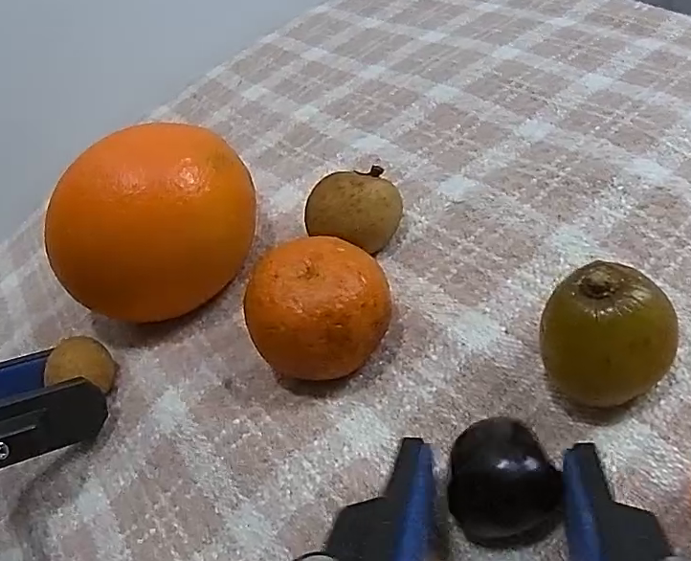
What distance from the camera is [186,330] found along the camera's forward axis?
0.625 ft

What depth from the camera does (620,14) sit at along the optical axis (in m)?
0.237

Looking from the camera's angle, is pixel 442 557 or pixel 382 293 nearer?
pixel 442 557

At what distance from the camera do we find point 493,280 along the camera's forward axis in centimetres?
16.0

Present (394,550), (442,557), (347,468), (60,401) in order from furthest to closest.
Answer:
(60,401), (347,468), (442,557), (394,550)

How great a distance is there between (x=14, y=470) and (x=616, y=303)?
0.197 m

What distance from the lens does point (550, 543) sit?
0.356ft

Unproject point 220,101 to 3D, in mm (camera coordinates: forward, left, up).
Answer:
(299, 69, 93)

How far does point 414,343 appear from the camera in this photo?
156 millimetres

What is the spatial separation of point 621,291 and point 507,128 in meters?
0.108

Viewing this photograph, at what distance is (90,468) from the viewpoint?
0.548 ft

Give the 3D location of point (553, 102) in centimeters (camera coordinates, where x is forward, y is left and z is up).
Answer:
(20.5, -7.6, 6.8)

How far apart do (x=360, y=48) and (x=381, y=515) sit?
0.251 meters

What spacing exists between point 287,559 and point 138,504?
52mm

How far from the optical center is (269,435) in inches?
5.96

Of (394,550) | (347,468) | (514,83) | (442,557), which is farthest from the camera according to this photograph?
(514,83)

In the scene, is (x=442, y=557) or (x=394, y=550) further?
(x=442, y=557)

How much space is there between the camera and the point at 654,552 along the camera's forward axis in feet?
0.238

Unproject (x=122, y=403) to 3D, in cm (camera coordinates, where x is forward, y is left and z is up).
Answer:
(18.0, 7.4, -3.8)

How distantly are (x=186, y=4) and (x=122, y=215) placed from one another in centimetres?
20.7

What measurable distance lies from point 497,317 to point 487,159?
6.8 cm

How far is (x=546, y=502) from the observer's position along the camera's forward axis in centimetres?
10.5
